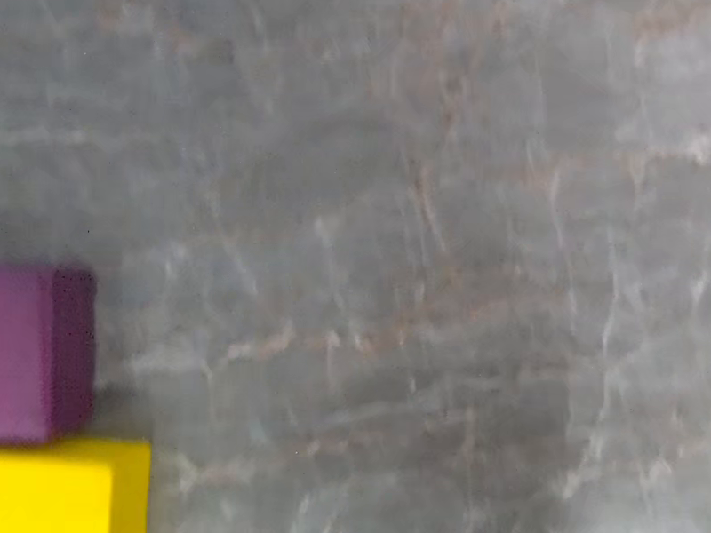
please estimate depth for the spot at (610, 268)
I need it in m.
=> 0.118m.
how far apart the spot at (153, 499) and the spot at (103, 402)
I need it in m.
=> 0.021m.
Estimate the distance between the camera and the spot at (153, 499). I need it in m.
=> 0.131m.
